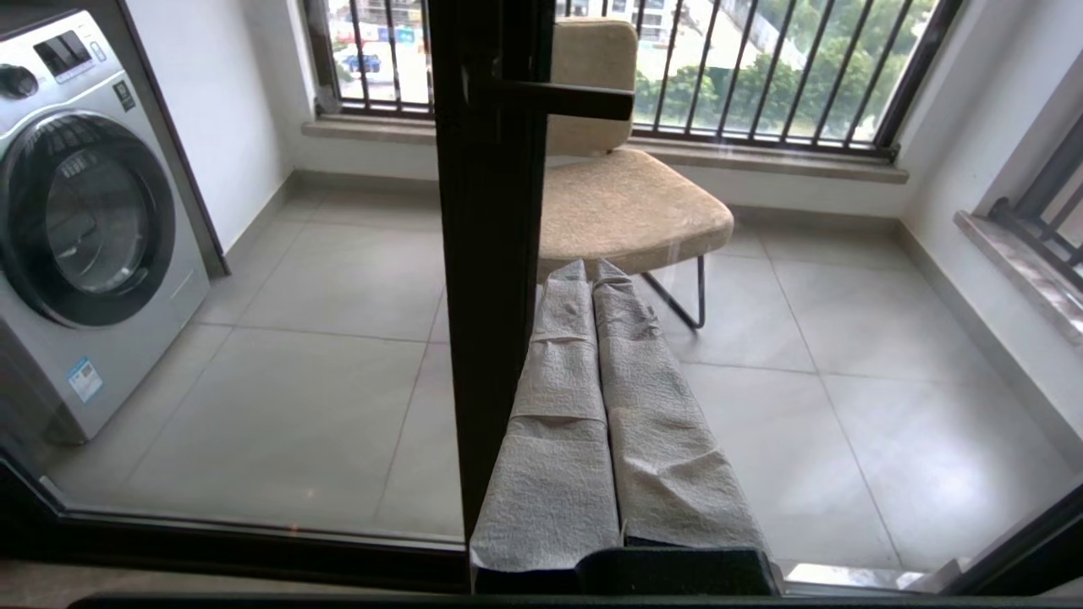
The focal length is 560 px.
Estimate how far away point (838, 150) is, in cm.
213.0
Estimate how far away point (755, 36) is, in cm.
189.0
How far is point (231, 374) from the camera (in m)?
1.512
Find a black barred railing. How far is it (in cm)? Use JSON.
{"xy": [768, 73], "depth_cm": 197.1}
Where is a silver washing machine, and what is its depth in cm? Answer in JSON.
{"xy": [103, 282], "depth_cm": 127.2}
